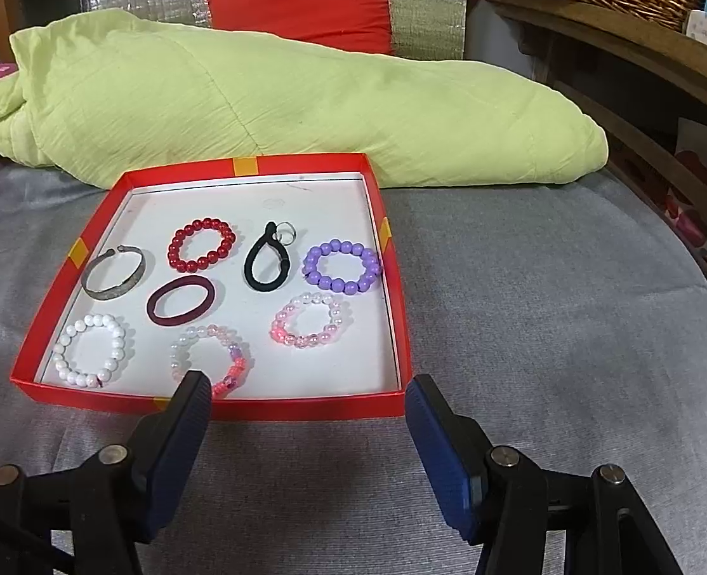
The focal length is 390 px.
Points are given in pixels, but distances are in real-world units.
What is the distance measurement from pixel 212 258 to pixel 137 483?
25.1 cm

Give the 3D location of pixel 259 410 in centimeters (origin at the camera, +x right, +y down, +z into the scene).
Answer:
(-5.0, 6.7, 20.0)

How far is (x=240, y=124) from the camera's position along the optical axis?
0.364 meters

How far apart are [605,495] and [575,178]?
1.471 feet

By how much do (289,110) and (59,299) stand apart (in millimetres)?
285

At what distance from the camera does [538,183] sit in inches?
16.82

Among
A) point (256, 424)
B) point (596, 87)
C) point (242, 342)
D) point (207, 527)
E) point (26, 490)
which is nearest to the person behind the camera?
point (26, 490)

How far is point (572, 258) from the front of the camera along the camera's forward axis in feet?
1.091

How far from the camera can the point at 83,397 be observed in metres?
0.191

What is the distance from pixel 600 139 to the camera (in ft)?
1.214

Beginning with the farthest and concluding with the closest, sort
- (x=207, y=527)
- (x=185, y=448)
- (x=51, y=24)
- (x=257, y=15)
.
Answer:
(x=257, y=15) > (x=51, y=24) > (x=207, y=527) > (x=185, y=448)

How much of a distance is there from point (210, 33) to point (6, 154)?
0.324 meters

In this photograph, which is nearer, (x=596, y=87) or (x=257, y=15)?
(x=257, y=15)

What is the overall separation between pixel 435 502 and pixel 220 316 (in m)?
0.185

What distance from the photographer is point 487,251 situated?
0.333m

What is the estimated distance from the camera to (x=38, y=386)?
0.606 ft

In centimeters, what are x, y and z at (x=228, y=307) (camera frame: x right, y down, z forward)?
(-8.9, 1.5, 26.8)

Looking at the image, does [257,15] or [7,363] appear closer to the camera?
[7,363]

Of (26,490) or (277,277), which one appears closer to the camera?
(26,490)

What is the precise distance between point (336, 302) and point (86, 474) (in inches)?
8.66

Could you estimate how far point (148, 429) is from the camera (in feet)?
0.258

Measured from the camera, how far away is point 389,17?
0.726m

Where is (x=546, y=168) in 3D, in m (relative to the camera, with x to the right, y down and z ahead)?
(0.222, -0.131, 0.390)
